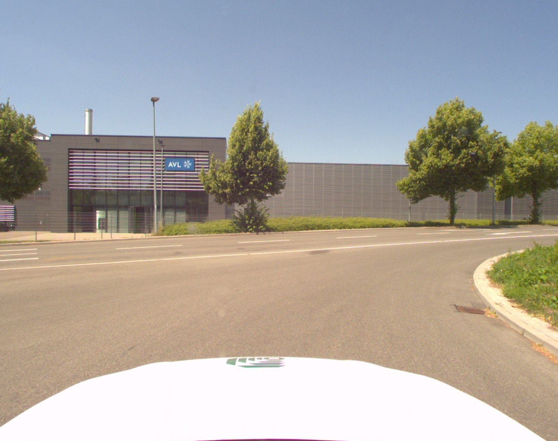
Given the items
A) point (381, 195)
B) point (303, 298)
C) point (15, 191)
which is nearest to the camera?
point (303, 298)

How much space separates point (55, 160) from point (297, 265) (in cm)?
4070

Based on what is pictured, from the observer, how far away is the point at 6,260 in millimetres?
11679

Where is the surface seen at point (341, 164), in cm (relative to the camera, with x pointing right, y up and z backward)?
(771, 696, -4588)

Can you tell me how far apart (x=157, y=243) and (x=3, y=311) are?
11.9 meters

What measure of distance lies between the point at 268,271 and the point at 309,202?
35708 mm

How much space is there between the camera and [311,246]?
16.6 metres

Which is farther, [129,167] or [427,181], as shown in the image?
[129,167]

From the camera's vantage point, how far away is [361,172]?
1818 inches

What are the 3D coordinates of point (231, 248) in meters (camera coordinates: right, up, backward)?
(-2.20, -1.24, -15.88)

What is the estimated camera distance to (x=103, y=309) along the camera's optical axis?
5864 mm

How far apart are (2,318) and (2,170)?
15.3 metres

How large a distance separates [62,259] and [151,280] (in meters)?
6.07

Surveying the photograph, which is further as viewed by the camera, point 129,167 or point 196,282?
point 129,167

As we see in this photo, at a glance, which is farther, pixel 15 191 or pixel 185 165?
pixel 185 165

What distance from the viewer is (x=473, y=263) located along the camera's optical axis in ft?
40.8

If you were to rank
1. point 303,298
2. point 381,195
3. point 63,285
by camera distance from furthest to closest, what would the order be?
point 381,195
point 63,285
point 303,298

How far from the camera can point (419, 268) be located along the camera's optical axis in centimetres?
1123

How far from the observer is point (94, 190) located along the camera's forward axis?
4174 centimetres

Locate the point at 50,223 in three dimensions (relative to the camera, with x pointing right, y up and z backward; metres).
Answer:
(-29.49, -0.42, -43.63)

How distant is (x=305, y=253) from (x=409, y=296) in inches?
280

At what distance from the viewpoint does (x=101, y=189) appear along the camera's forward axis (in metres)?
41.5

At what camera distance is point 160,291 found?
23.7 feet
